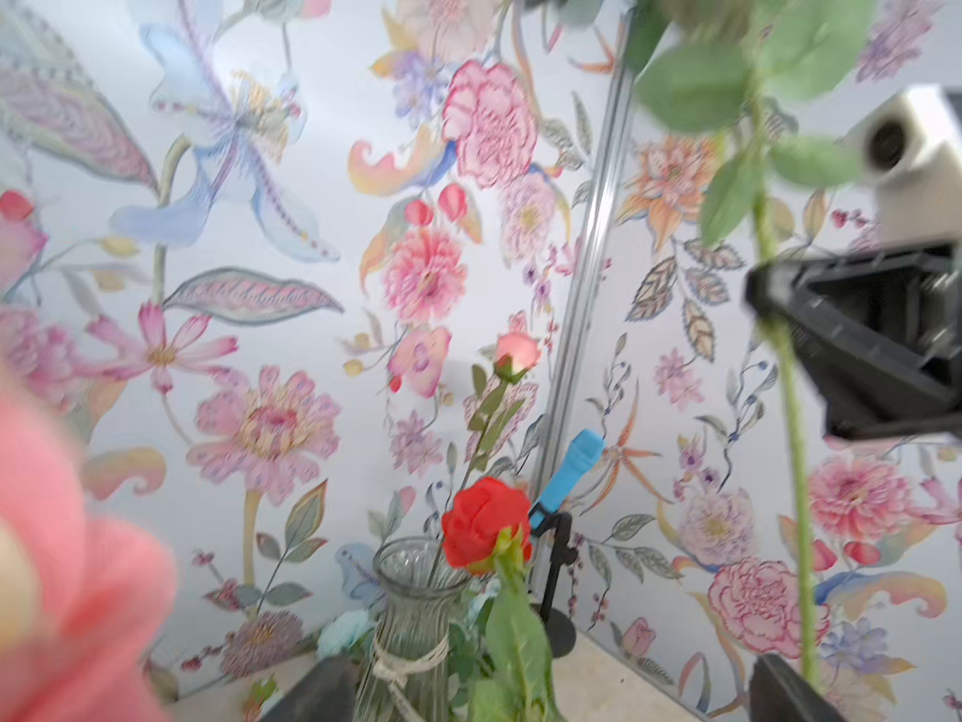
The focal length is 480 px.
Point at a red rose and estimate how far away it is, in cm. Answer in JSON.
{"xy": [491, 506], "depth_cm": 35.4}
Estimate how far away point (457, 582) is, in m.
0.455
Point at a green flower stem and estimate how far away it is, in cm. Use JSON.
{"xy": [774, 329], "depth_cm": 18.6}
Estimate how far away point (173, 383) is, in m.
0.448
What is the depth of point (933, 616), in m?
0.572
